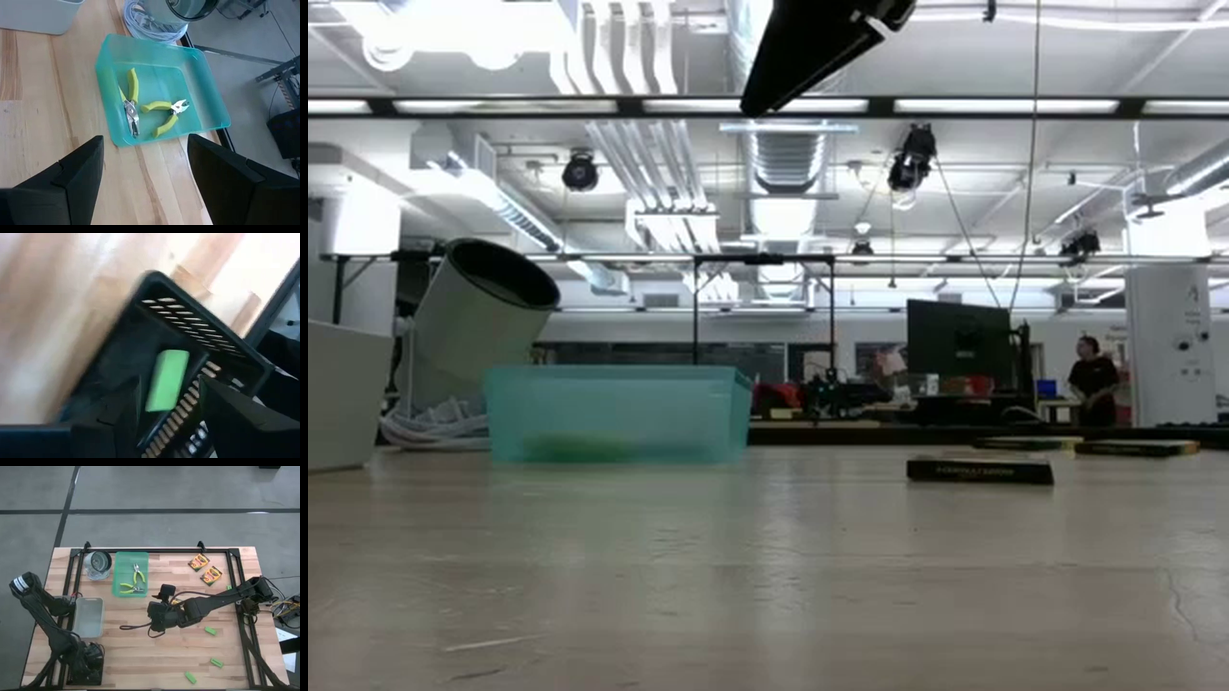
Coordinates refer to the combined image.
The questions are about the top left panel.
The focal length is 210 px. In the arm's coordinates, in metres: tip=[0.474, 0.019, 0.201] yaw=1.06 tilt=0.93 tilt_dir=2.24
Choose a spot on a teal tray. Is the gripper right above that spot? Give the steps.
Teal tray: at (206, 112)
Spot straight below the gripper: (67, 188)
Gap right in the image ≈ 0.287 m
Gap up in the image ≈ 0.178 m
Image right, in the arm's axes = (cos(yaw), sin(yaw)) = (cos(1.06), sin(1.06)) = (0.489, 0.872)
Image up, in the arm's axes = (-sin(yaw), cos(yaw)) = (-0.872, 0.489)
Move = gap right × image right + gap up × image up = 0.287 × (0.489, 0.872) + 0.178 × (-0.872, 0.489) = (-0.015, 0.337) m
Target = tip + move = (0.474, 0.019) + (-0.015, 0.337) = (0.459, 0.356) m
Length of the move = √((-0.015)² + 0.337²) = 0.337 m
Lined up (within 0.02 m)? 0.337 ≥ 0.02, so no
